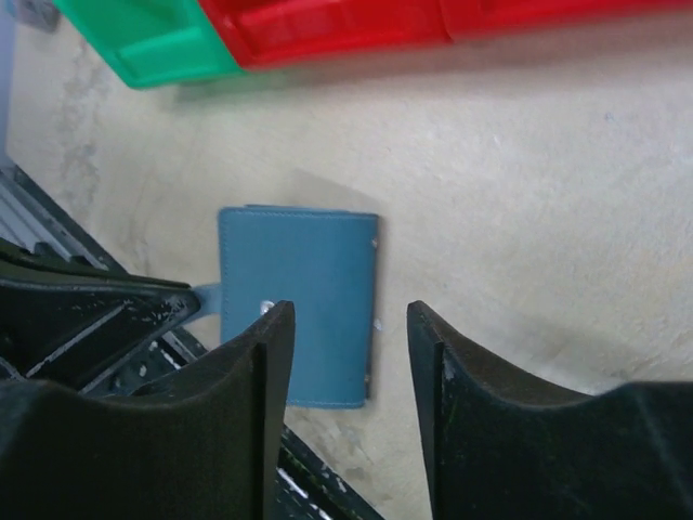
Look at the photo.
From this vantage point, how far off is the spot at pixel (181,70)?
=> I'd say 25.8 centimetres.
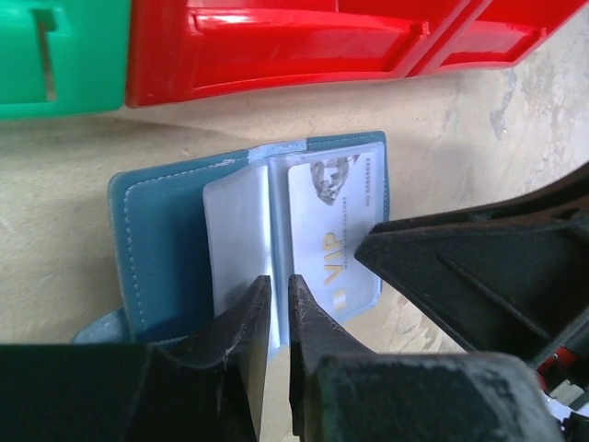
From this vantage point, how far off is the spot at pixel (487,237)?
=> I'd say 13.9 centimetres.
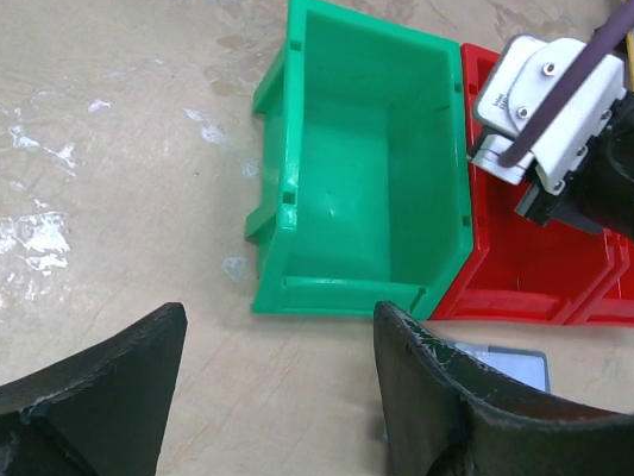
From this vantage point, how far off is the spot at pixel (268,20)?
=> I'd say 34.6 centimetres.
